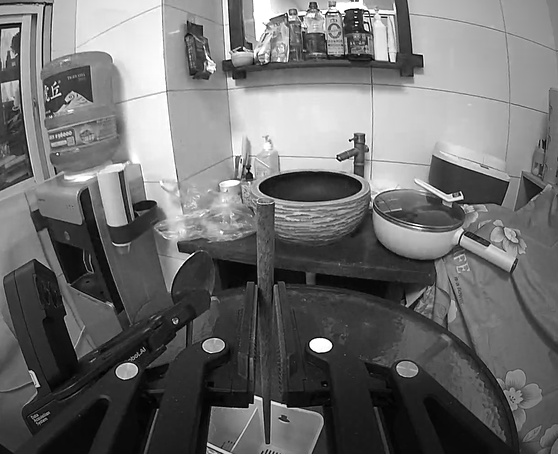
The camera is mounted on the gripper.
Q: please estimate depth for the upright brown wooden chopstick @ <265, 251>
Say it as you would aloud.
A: five inches
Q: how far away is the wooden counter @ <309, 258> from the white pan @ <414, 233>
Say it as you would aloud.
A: twelve inches
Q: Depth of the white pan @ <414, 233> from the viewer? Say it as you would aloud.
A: twenty-six inches
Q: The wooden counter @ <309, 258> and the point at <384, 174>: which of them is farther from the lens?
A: the point at <384, 174>
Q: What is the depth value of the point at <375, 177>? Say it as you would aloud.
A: forty-two inches
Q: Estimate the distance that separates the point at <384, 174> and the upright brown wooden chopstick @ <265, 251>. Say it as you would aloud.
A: forty-one inches
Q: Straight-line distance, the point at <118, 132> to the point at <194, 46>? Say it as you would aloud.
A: sixteen inches
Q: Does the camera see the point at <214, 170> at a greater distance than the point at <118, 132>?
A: yes
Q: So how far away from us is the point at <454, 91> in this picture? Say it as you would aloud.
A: thirty-three inches
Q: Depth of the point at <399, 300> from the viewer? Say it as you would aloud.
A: thirty inches
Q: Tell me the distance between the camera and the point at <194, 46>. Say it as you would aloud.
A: thirty inches
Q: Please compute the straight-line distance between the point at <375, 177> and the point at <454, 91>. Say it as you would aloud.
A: nineteen inches
